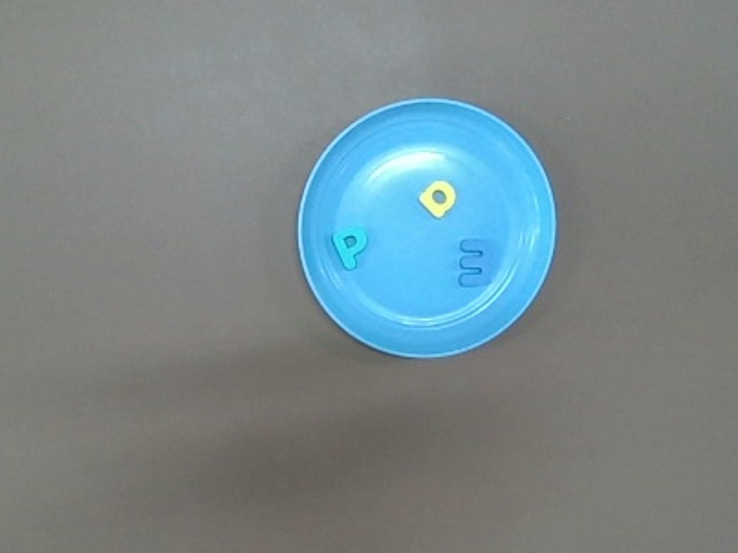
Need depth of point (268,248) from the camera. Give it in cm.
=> 56.0 centimeters.
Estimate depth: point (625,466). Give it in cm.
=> 61.1 centimeters.
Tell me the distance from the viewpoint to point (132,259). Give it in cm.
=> 55.0 centimeters.
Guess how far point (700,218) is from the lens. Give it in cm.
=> 59.2 centimeters.
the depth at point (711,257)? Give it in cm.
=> 59.7 centimeters.
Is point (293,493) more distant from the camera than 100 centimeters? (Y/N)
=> N.
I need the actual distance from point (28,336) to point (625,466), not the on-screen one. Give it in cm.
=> 50.8 centimeters.
